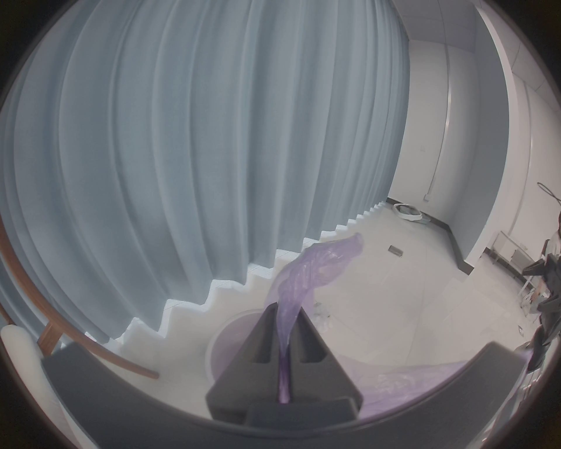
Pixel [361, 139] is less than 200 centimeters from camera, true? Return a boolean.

true

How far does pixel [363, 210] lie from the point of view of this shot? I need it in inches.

about 55.6 inches

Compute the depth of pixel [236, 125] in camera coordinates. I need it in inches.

about 12.9 inches

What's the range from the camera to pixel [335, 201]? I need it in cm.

about 97.2 centimeters

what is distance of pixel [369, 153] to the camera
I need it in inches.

about 38.4 inches

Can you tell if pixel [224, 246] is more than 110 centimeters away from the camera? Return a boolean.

false

